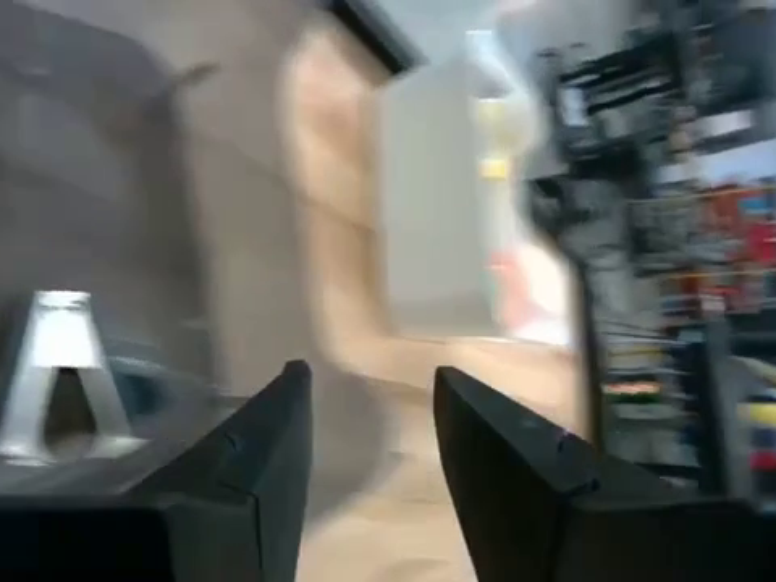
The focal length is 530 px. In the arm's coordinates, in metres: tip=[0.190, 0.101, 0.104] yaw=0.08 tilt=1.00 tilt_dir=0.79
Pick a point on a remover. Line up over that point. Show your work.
Remover: pixel (50, 380)
Where the gripper would land: (105, 398)
Offset right in the picture ≈ -0.023 m
Offset up in the picture ≈ 0.005 m
Picture right, in the arm's axes = (cos(yaw), sin(yaw)) = (cos(0.08), sin(0.08)) = (0.997, 0.080)
Picture up, in the arm's axes = (-sin(yaw), cos(yaw)) = (-0.080, 0.997)
Move = offset right × picture right + offset up × picture up = -0.023 × (0.997, 0.080) + 0.005 × (-0.080, 0.997) = (-0.023, 0.003) m
Target = tip + move = (0.190, 0.101) + (-0.023, 0.003) = (0.167, 0.104) m
Length of the move = √((-0.023)² + 0.003²) = 0.023 m
Lined up to begin with (within 0.02 m)? 0.023 ≥ 0.02, so no
